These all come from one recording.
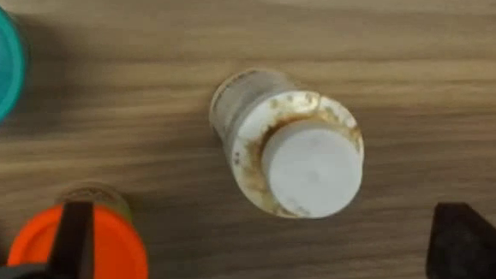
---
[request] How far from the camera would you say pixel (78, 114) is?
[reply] approximately 26.5 centimeters
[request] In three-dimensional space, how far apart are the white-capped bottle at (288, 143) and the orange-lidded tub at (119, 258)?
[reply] approximately 8.3 centimeters
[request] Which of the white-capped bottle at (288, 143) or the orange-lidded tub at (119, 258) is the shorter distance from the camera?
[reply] the white-capped bottle
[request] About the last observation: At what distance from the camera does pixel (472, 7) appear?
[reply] approximately 28.0 centimeters
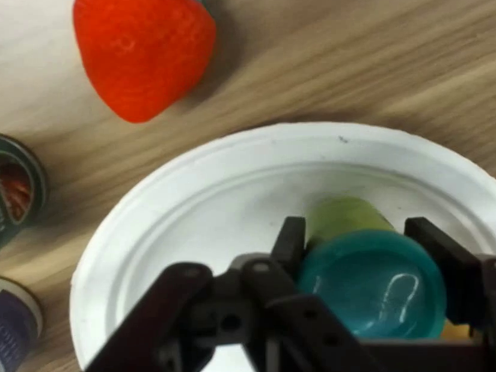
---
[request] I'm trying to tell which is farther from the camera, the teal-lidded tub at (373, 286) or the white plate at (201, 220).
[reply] the white plate
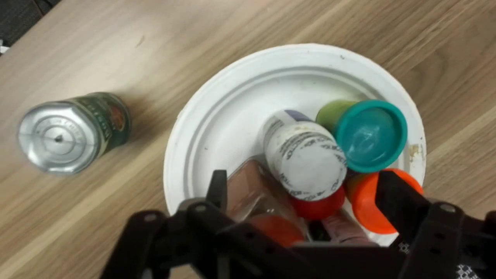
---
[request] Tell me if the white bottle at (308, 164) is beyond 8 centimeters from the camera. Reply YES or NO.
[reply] YES
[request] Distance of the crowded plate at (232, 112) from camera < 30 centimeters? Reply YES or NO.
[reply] YES
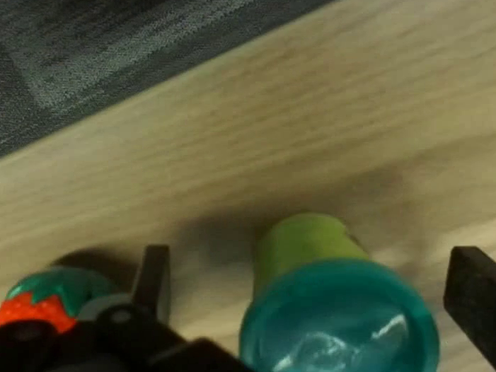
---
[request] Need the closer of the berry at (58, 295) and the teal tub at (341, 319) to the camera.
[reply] the teal tub
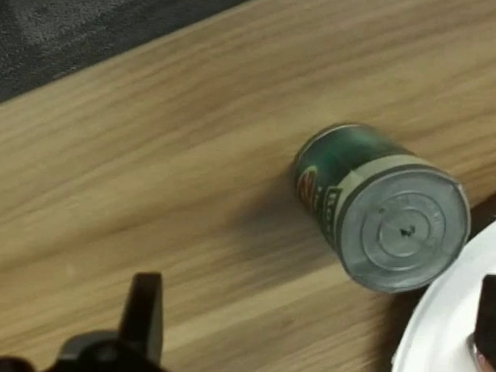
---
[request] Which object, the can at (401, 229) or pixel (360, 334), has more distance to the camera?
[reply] pixel (360, 334)
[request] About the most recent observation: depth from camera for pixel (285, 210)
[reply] approximately 25.8 centimeters
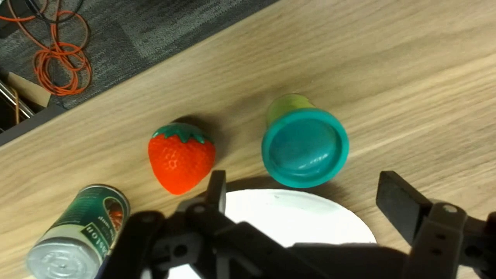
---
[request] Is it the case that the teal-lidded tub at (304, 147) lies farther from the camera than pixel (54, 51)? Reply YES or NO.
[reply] NO
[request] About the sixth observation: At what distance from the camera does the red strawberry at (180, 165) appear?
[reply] approximately 18.4 centimeters
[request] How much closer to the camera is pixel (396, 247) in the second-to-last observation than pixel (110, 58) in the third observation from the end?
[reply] 100.1 centimeters
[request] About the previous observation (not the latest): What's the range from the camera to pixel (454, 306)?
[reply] approximately 28.5 centimeters
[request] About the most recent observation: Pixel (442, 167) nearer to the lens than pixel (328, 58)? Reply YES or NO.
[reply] NO
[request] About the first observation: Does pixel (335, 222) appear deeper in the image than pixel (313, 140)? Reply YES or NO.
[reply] YES
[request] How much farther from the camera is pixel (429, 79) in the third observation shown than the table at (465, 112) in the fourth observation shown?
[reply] 7.0 centimeters
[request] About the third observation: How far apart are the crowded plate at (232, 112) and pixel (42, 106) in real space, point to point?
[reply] approximately 12.5 centimeters
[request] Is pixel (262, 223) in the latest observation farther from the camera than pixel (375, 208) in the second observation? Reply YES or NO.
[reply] YES
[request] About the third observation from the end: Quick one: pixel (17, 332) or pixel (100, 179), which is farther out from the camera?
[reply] pixel (100, 179)
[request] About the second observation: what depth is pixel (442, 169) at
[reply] approximately 17.0 centimeters
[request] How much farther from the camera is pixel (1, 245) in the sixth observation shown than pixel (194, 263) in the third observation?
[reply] 15.0 centimeters
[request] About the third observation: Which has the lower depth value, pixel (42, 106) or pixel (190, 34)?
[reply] pixel (42, 106)
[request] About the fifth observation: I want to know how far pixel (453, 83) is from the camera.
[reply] approximately 25.3 centimeters
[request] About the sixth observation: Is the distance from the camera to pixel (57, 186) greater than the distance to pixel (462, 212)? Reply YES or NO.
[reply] YES
